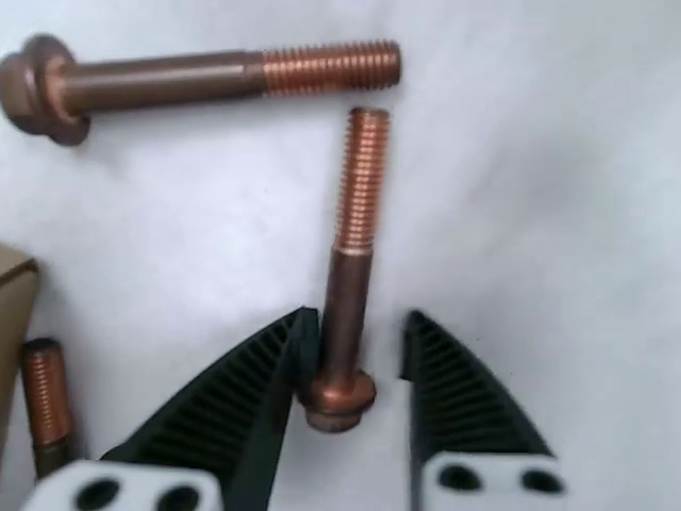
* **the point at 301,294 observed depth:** 0.141 metres
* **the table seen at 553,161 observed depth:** 0.125 metres
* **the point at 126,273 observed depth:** 0.140 metres
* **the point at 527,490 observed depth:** 0.072 metres
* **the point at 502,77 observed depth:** 0.119 metres
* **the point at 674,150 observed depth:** 0.123 metres
